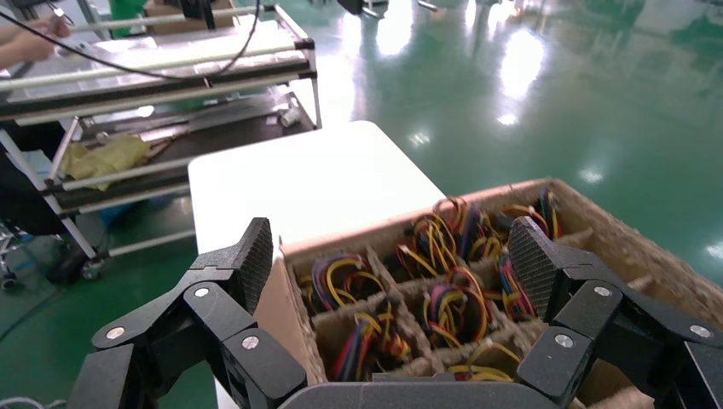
- What's the distance from my viewpoint to the point at (x=18, y=351) in metres? Number only.
= 1.42
- What's the depth of the point at (x=167, y=146) in this frame in metres? Number only.
= 1.87
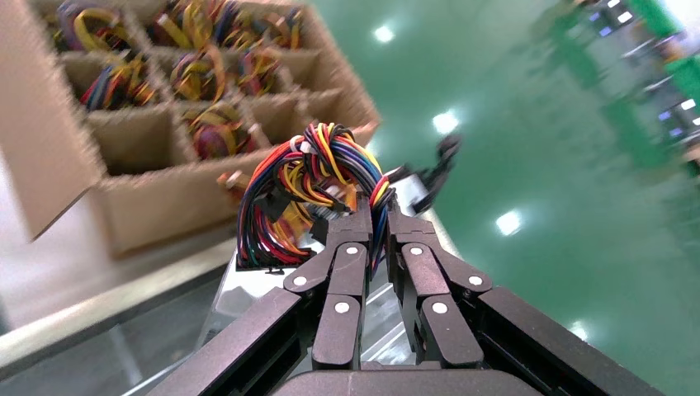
- What's the distance from my viewpoint to the point at (x=4, y=144) in metres? Number only.
= 0.40
- What's the depth of the point at (x=21, y=364) in this frame in metres? Number only.
= 0.38
